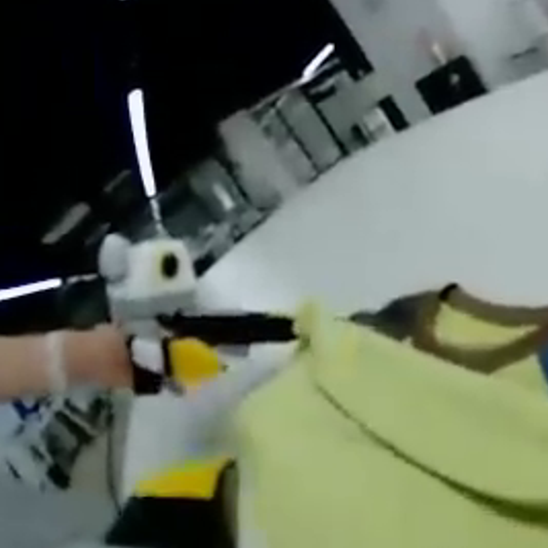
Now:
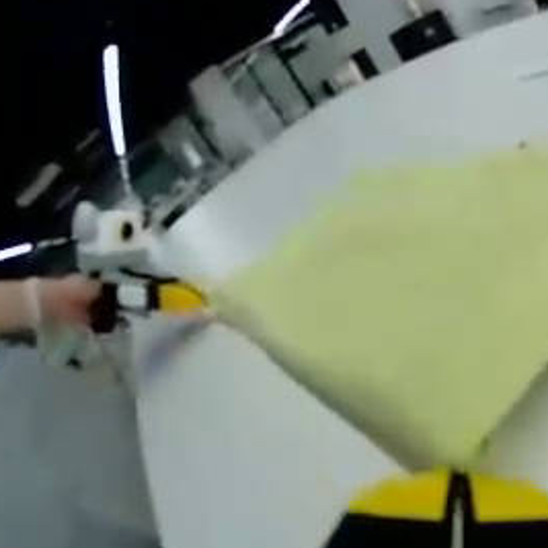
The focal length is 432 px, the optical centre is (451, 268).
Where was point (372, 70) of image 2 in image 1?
[401, 121]
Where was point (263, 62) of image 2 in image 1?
[292, 105]
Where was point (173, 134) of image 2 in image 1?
[203, 175]
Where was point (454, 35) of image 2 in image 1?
[482, 86]
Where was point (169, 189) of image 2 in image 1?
[198, 234]
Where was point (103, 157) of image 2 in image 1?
[133, 197]
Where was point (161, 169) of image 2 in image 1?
[191, 210]
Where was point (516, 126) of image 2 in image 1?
[540, 274]
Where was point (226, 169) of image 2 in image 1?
[258, 215]
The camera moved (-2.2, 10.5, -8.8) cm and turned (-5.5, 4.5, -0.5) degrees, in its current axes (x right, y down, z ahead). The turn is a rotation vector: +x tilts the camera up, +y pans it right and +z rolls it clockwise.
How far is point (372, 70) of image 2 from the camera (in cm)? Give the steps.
Match in image 1: (401, 121)
Lens distortion: too large to triangulate
Depth ≈ 331.1 cm
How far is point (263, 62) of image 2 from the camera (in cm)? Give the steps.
Match in image 1: (292, 105)
Lens distortion: too large to triangulate
Depth ≈ 506.1 cm
